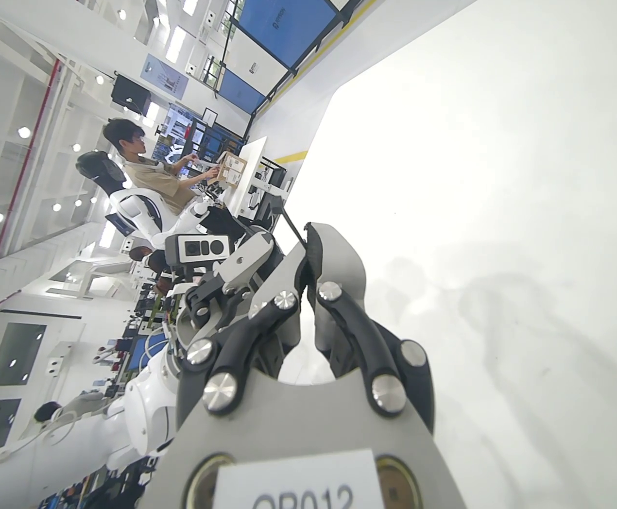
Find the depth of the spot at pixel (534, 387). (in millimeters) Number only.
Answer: 154
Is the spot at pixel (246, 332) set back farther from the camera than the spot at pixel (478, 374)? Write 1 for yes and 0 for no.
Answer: 0
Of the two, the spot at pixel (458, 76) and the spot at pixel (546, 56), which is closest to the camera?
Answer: spot at pixel (546, 56)
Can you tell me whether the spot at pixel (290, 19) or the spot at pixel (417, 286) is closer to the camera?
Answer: spot at pixel (417, 286)
